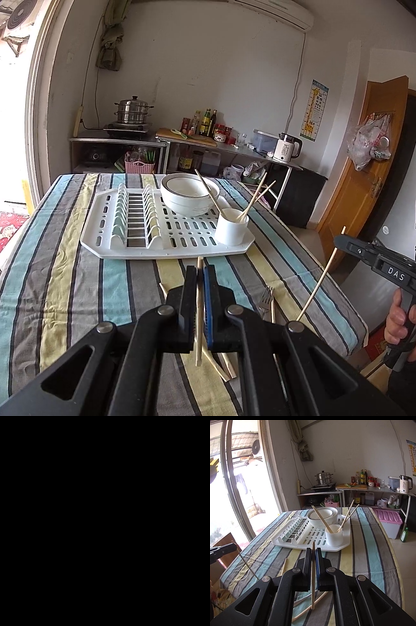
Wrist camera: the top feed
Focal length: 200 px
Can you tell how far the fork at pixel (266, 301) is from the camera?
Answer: Its depth is about 33 cm.
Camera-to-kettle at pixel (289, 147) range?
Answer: 143 cm.
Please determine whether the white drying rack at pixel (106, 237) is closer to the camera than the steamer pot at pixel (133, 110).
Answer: Yes.
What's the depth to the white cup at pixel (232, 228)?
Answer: Approximately 42 cm.
